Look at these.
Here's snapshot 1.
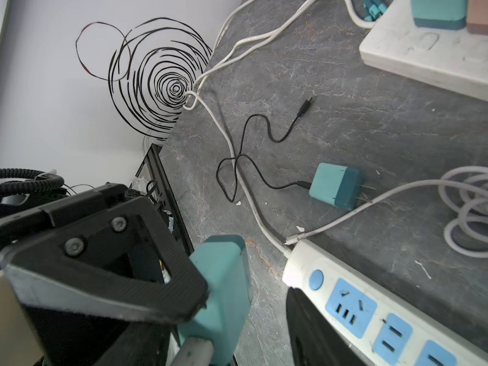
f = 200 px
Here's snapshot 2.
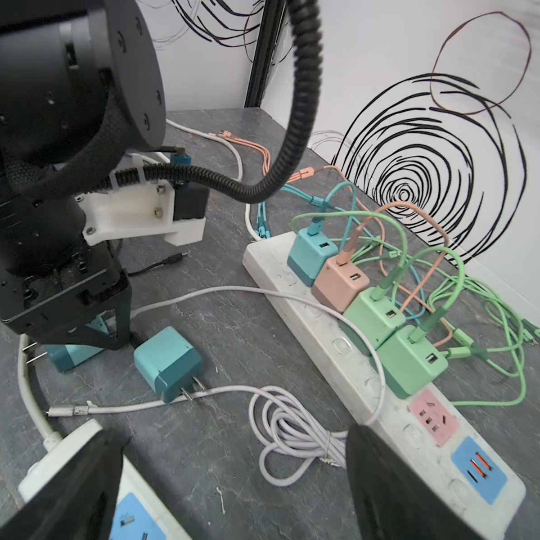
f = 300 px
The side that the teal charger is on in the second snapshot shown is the left.
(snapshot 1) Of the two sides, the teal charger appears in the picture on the right.
